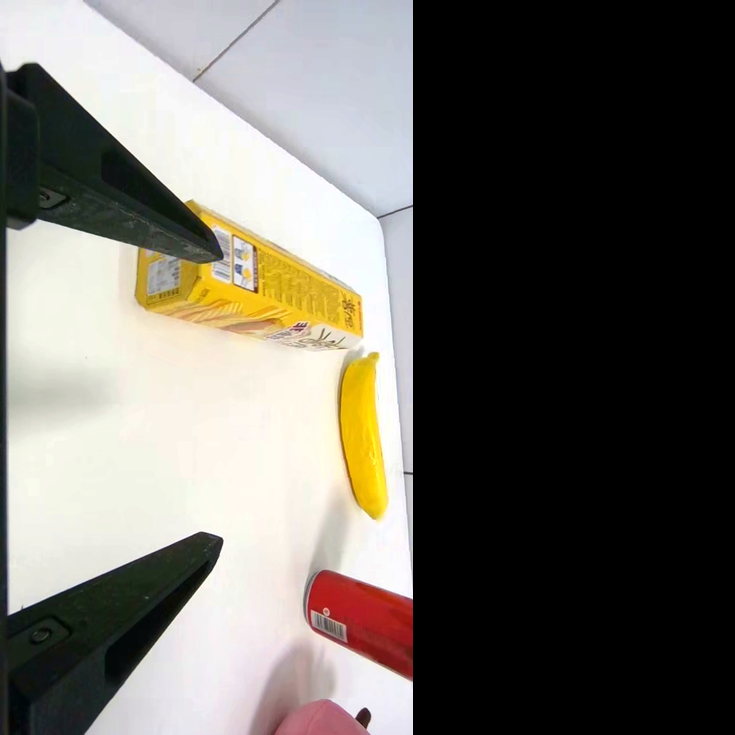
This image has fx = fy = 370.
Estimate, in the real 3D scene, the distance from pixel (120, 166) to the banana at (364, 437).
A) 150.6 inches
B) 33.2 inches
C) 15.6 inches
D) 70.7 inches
C)
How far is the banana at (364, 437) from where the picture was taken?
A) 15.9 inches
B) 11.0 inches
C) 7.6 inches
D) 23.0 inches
A)
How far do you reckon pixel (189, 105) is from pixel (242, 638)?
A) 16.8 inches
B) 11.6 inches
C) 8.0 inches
A)
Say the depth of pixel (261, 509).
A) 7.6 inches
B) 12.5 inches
B)
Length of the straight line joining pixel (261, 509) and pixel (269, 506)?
0.4 inches
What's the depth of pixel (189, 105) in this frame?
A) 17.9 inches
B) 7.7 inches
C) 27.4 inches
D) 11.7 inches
D)
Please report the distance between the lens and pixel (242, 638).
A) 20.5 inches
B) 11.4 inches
B)
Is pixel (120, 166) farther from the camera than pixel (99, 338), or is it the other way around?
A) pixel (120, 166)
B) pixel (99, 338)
B)
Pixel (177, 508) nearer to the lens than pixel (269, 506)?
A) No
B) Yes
B)
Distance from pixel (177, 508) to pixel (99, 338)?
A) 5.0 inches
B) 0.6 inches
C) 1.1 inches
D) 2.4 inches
A)
